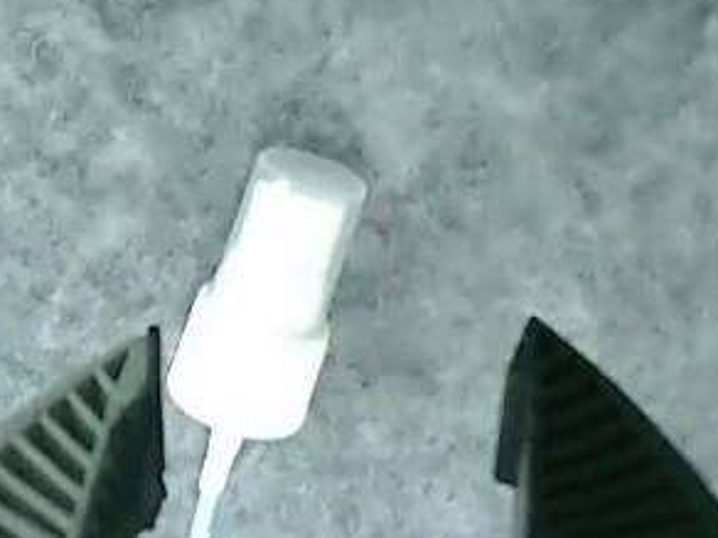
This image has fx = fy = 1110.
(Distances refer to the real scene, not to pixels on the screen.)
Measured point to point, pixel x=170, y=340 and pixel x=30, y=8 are 5.9 centimeters apart.
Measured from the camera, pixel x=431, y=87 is 16.8 centimeters away.
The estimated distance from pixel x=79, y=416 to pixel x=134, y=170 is 6.9 centimeters.
